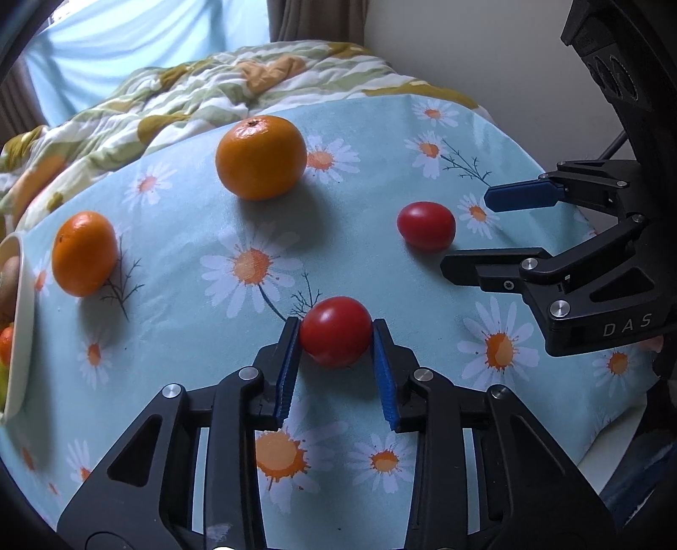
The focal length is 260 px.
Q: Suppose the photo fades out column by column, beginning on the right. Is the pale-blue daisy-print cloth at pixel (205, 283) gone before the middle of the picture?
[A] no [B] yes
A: A
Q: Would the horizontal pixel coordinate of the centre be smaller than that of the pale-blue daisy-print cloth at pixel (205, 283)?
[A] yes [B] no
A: B
